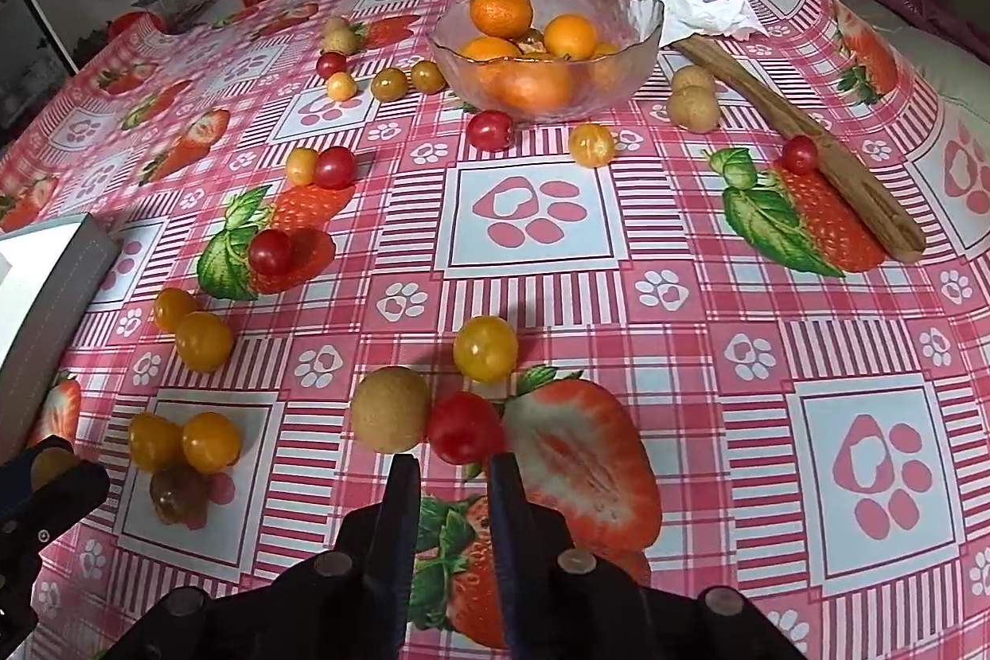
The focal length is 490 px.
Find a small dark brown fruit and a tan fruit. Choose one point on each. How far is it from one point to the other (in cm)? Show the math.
Small dark brown fruit: at (177, 491), depth ≈ 14.7 cm
Tan fruit: at (393, 398), depth ≈ 14.3 cm
Difference in the image plane ≈ 8.6 cm
Depth difference = 14.7 - 14.3 = 0.4 cm
Total distance = √(difference in the image plane² + depth difference²) = √(8.6² + 0.4²) = 8.6 cm
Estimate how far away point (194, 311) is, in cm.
20.4
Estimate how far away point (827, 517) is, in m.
0.113
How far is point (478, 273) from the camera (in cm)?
18.9
